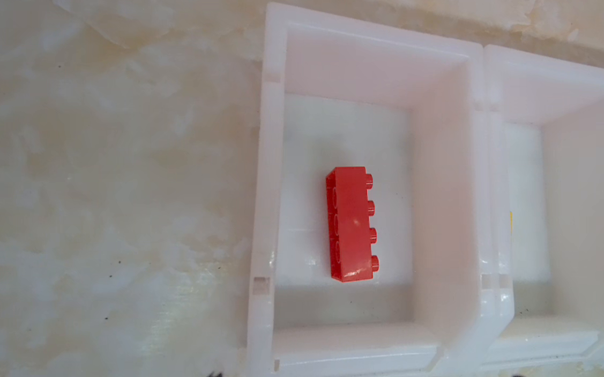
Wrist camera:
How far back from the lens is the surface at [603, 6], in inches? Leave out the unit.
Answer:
12.1
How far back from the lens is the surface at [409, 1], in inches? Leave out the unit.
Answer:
11.0
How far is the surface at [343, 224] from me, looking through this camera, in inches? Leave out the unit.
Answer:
8.3
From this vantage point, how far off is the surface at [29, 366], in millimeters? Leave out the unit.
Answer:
217
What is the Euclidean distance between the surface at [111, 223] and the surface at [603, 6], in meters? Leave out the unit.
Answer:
0.452
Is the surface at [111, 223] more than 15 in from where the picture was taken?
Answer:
no
